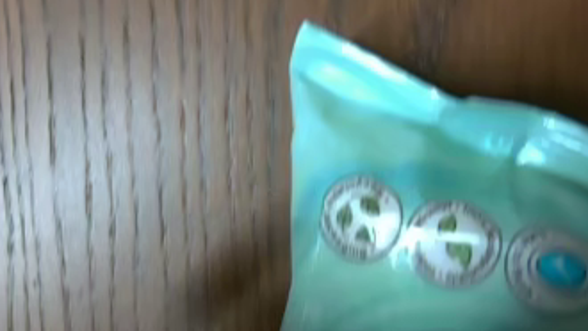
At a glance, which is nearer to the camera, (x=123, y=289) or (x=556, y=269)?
(x=556, y=269)

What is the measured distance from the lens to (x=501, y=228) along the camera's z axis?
0.088m

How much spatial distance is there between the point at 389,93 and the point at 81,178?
0.242 ft

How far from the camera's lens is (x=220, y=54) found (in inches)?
5.03

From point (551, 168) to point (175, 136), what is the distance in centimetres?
7.7

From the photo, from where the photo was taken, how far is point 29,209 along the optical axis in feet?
0.439

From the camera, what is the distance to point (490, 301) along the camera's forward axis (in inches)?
3.45

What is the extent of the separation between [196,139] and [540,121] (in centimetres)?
7.1

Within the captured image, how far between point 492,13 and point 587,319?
6.7 cm

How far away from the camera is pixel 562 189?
9.2 cm

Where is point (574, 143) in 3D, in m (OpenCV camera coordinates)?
(0.046, -0.004, 0.095)

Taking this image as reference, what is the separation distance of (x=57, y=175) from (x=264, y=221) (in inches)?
1.93

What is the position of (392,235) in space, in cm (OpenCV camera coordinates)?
(1.6, 1.1, 9.2)

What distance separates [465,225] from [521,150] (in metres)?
0.019

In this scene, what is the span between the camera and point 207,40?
0.418ft

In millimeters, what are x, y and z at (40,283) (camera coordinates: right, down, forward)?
(-60, 28, 135)

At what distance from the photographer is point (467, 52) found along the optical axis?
0.124 meters

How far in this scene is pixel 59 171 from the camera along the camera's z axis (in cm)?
13.2

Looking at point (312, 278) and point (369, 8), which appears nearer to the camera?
point (312, 278)

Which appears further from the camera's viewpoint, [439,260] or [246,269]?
[246,269]

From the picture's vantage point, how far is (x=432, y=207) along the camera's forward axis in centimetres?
9.1
